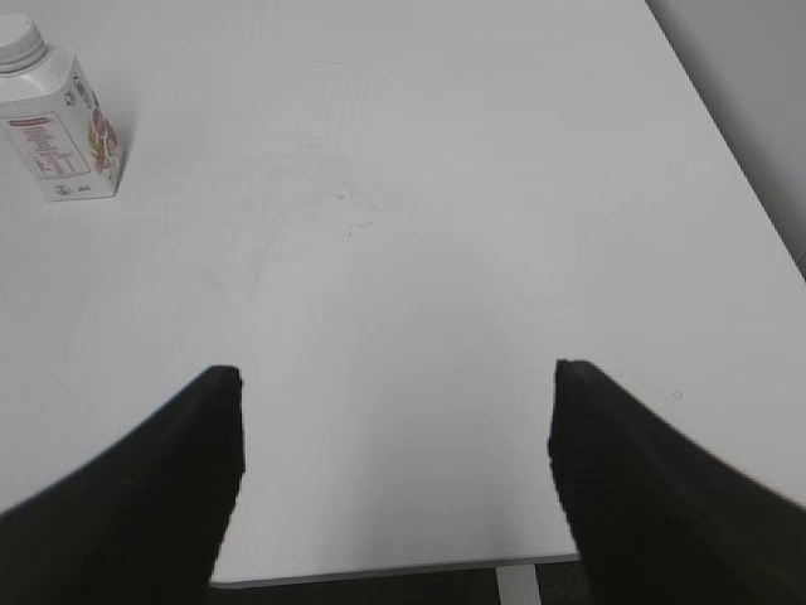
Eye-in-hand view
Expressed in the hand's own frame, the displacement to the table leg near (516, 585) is 6.3 cm right, 20.8 cm down and 13.0 cm forward.
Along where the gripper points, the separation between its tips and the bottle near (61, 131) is 32.3 cm.
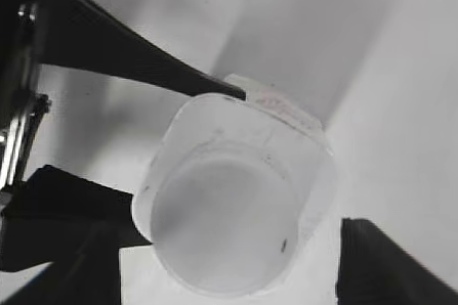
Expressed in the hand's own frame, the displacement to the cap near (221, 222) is 0.2 cm left, 0.3 cm up and 1.2 cm forward.
